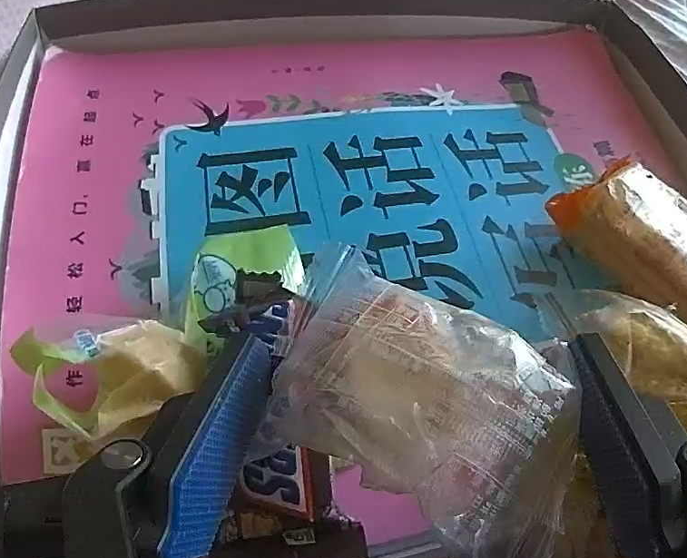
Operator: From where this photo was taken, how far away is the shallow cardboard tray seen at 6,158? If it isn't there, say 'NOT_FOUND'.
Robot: Roughly 18.3 centimetres
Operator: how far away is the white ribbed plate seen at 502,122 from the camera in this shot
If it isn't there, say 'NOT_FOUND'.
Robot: NOT_FOUND
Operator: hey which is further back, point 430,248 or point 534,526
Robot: Point 430,248
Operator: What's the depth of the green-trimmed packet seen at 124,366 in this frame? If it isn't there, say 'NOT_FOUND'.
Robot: Roughly 13.3 centimetres
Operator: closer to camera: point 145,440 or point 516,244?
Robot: Point 145,440
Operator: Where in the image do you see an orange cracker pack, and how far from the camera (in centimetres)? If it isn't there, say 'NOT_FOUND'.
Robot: 663,261, 17.5 centimetres
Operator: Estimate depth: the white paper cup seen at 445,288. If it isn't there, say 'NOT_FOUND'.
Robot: NOT_FOUND
